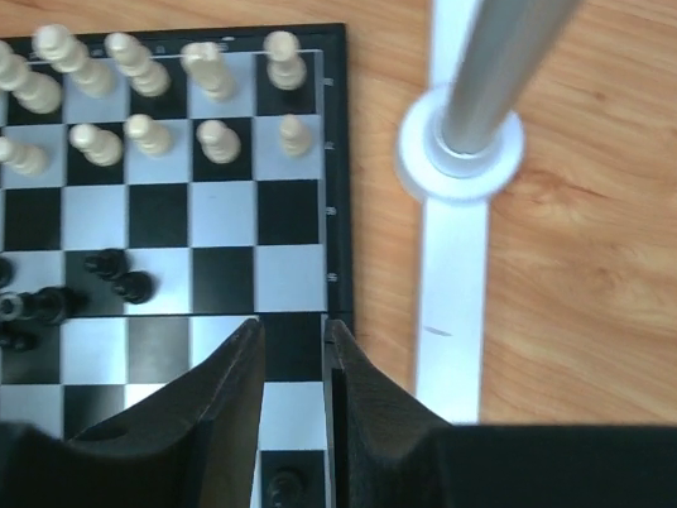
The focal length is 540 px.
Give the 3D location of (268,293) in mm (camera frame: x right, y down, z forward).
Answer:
(-34, 19, 258)

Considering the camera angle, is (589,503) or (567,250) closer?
(589,503)

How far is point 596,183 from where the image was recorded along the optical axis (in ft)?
0.917

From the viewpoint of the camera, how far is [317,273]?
10.21 inches

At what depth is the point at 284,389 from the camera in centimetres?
25.5

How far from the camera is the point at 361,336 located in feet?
0.896

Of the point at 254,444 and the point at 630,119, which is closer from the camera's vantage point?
the point at 254,444

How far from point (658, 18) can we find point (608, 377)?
0.609 ft

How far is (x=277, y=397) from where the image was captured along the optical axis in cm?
25.4

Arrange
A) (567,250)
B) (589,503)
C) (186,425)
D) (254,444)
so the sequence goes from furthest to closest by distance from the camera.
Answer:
1. (567,250)
2. (254,444)
3. (186,425)
4. (589,503)

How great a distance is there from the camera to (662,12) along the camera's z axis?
28.7cm

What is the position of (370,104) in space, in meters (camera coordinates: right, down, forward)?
(0.016, -0.077, 0.283)

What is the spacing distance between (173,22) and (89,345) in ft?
0.569

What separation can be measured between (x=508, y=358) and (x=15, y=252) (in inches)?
9.79

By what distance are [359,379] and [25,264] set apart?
225 mm

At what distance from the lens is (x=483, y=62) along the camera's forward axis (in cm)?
15.8

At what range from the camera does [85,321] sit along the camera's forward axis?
0.257m

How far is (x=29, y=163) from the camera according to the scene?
25.2 cm

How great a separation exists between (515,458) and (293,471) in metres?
0.238

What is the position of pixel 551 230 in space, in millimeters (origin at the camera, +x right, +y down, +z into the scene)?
(106, -12, 278)

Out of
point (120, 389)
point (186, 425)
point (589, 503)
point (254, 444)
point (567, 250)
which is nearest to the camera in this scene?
point (589, 503)

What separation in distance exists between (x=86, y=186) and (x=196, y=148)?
5.7 cm
